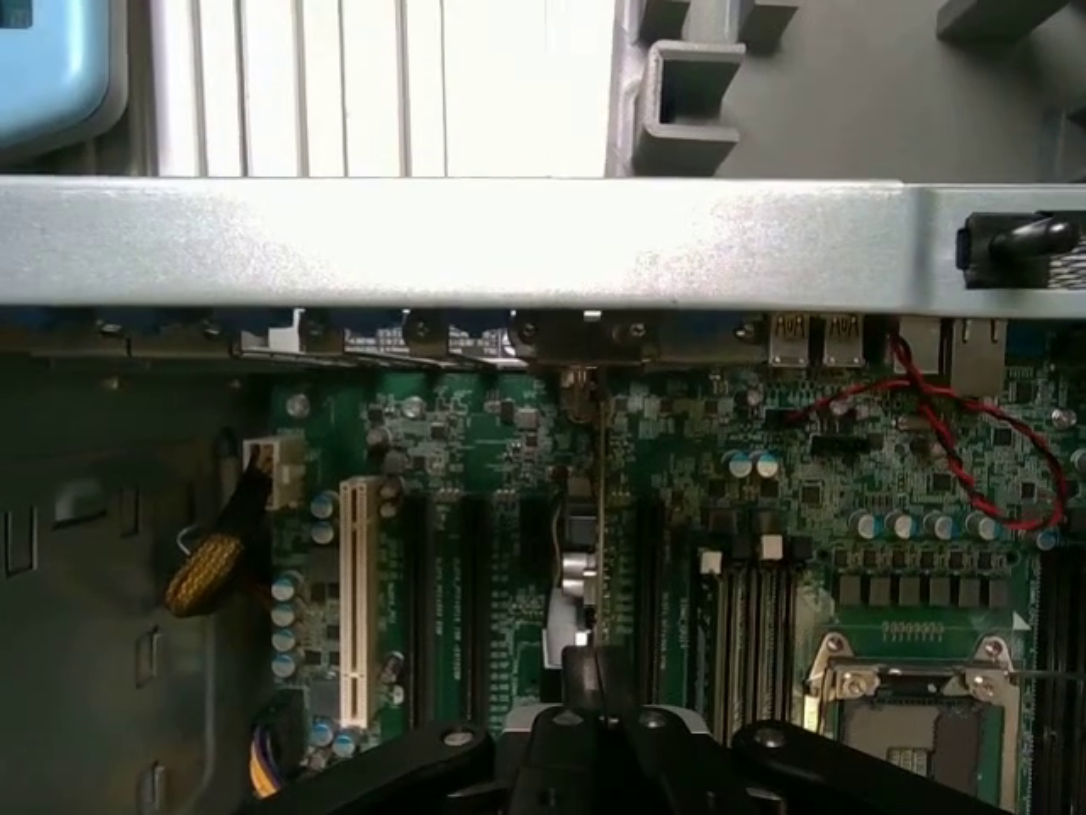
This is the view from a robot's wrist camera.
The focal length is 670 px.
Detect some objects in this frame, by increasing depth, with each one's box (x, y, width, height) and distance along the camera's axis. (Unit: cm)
- gray plastic part: [633, 41, 112, 136], 21.1 cm
- blue plastic container: [0, 0, 127, 161], 21.6 cm
- green motherboard: [273, 367, 789, 445], 23.6 cm
- gray plastic part: [607, 0, 479, 183], 24.1 cm

